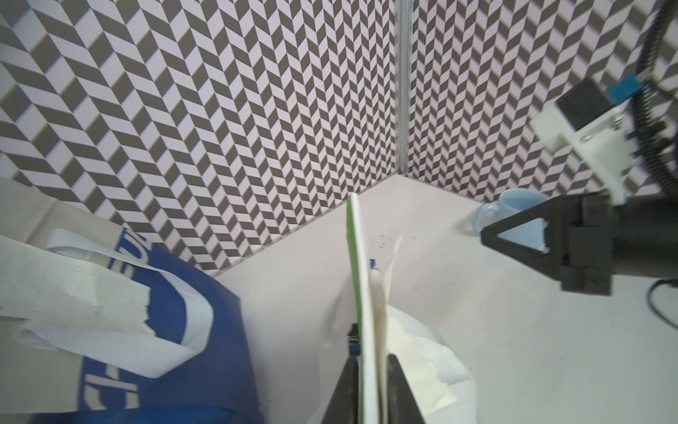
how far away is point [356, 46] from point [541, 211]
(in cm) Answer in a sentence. Measured point to point, point [541, 211] and point [356, 46] are 53.2 cm apart.
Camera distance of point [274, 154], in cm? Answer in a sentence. The camera sees point [274, 154] at a depth of 50.5 cm.
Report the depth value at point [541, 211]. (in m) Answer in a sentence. Along the camera's viewing axis, point [541, 211] is 0.204 m out.
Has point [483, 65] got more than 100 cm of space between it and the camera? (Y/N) N
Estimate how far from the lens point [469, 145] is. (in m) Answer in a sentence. From the lens, point [469, 145] is about 0.630 m away.
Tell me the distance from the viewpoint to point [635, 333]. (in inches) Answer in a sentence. From the lens, point [635, 333] is about 12.9 in away.
